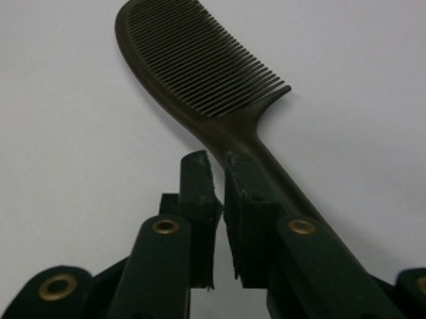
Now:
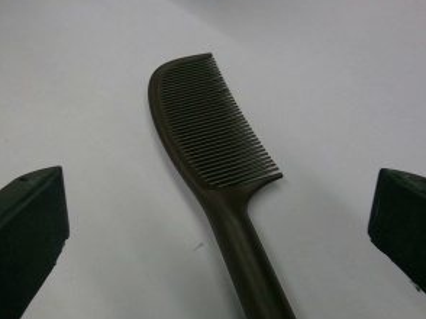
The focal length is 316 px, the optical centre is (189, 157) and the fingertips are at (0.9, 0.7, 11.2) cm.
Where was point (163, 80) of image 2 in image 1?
[129, 19]
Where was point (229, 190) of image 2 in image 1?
[231, 117]
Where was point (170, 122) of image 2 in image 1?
[147, 61]
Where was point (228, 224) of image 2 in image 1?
[236, 153]
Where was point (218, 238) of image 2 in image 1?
[226, 171]
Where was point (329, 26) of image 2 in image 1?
out of view
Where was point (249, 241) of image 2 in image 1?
[267, 167]
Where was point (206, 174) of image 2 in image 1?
[200, 107]
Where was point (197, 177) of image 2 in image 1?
[191, 112]
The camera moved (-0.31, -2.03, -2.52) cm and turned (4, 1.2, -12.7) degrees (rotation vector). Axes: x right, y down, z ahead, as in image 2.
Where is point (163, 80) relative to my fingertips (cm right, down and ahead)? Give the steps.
In image 1: (129, 19)
Lens distortion: small
With the camera's turn undone = (129, 19) rotated by (-4, -1.2, 12.7) degrees = (153, 34)
Parallax in y = 34 − 80 = -46 px
Pixels from centre = 34 − 157 = -123 px
Depth = (focal length × move down − pixels from centre × move ahead) ÷ parallax = (316 × (-2.03) − (-123) × (-2.52)) ÷ (-46) = (-641.48 − 309.96) ÷ (-46) = -951.44 ÷ (-46) = 20.7 cm
Right of the camera = (x − centre x) × depth ÷ focal length = (163 − 189) × 20.7 ÷ 316 = -1.7 cm
Down from the camera = (y − centre y) × depth ÷ focal length = (80 − 157) × 20.7 ÷ 316 = -5.0 cm
Offset = (right, down, depth) − fingertips = (-1.7, -5.0, 20.7) − (0.9, 0.7, 11.2) = (-2.6, -5.7, 9.5) cm
Between the fingers? no
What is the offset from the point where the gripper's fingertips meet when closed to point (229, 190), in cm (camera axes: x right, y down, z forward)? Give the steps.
In image 1: (231, 117)
Lens distortion: small
With the camera's turn undone = (231, 117) rotated by (-4, -1.2, 12.7) degrees = (229, 149)
Parallax in y = 149 − 190 = -41 px
Pixels from centre = 149 − 157 = -8 px
Depth = (focal length × move down − pixels from centre × move ahead) ÷ parallax = (316 × (-2.03) − (-8) × (-2.52)) ÷ (-41) = (-641.48 − 20.16) ÷ (-41) = -661.64 ÷ (-41) = 16.1 cm
Right of the camera = (x − centre x) × depth ÷ focal length = (229 − 189) × 16.1 ÷ 316 = 2.0 cm
Down from the camera = (y − centre y) × depth ÷ focal length = (190 − 157) × 16.1 ÷ 316 = 1.7 cm
Offset = (right, down, depth) − fingertips = (2.0, 1.7, 16.1) − (0.9, 0.7, 11.2) = (1.1, 1.0, 4.9) cm
Between the fingers? no
